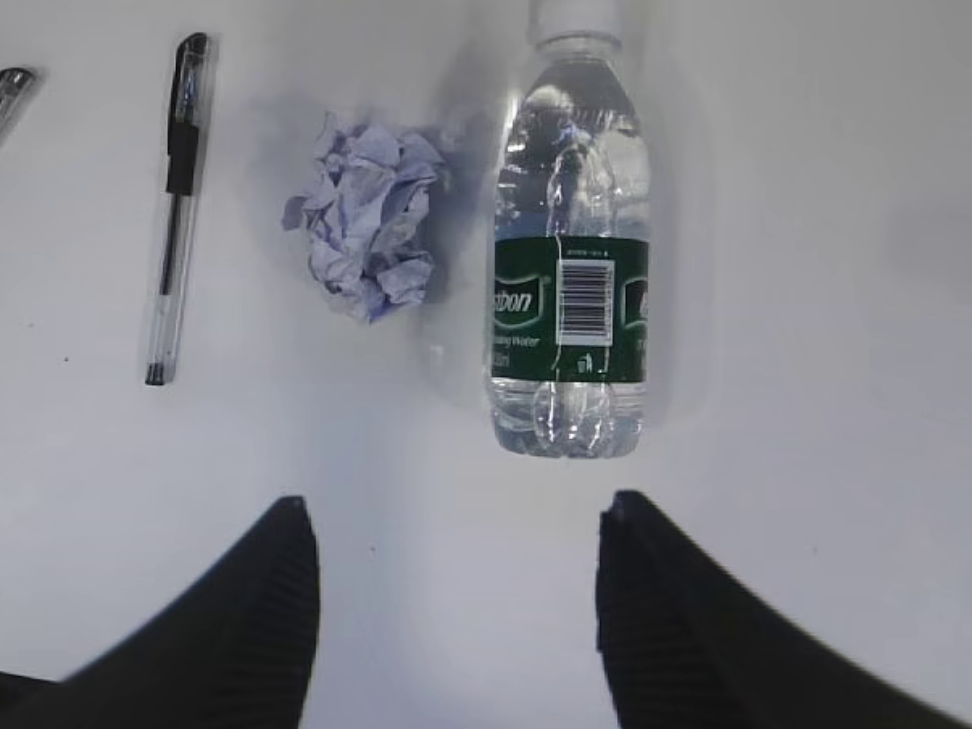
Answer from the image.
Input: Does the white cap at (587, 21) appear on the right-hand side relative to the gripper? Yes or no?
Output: Yes
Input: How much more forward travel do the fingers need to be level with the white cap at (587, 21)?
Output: About 22.2 cm
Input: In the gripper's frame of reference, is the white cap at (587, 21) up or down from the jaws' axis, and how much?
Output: 6.2 cm up
